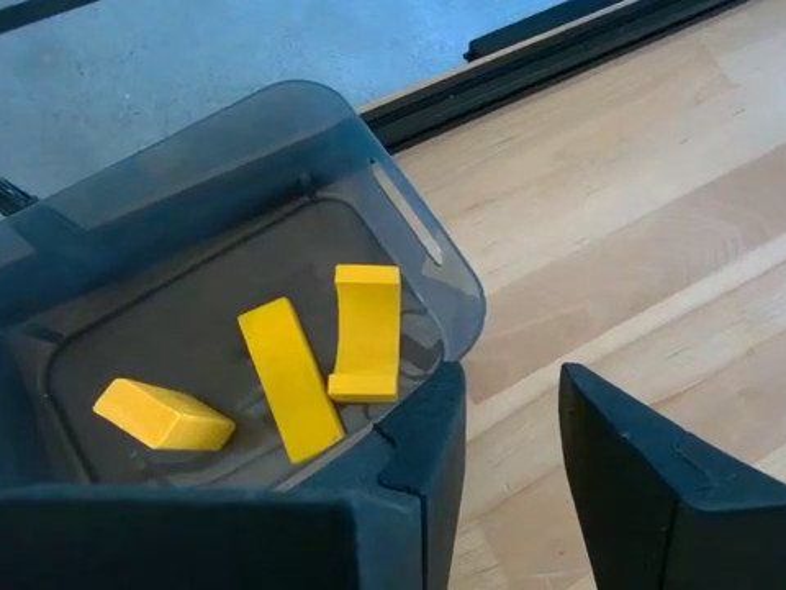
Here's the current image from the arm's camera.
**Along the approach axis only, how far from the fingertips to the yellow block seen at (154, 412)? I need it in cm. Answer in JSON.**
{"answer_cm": 7.2}

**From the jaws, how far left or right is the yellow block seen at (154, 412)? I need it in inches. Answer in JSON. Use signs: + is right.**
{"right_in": -4.9}

